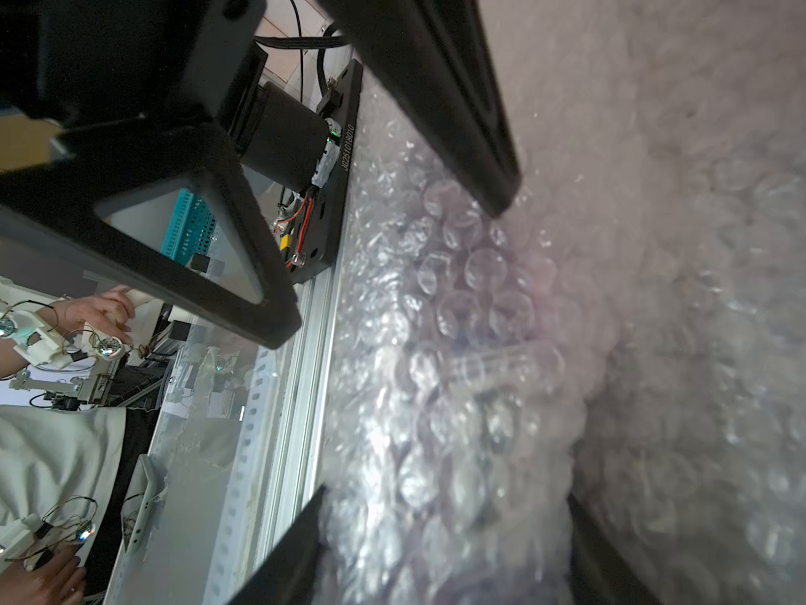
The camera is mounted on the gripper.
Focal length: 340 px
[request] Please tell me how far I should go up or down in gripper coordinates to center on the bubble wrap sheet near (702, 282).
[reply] Up 2.2 inches.
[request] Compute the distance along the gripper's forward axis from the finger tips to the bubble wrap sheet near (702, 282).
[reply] 0.4 inches.
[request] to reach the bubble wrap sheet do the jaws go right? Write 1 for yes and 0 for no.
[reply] 1
